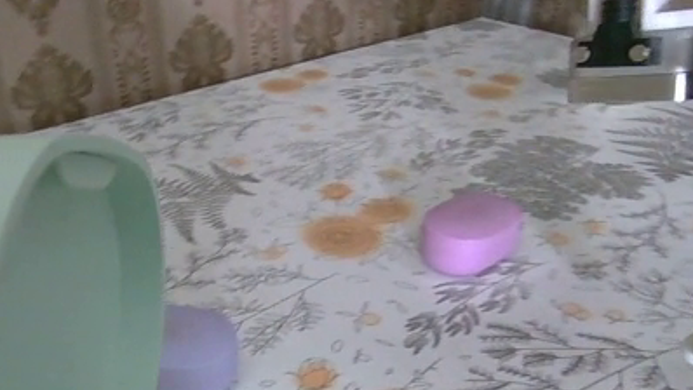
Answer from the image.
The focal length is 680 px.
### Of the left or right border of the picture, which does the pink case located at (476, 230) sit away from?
Left

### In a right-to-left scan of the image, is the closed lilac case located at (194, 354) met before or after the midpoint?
After

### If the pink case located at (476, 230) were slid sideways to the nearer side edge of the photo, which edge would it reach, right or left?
Right

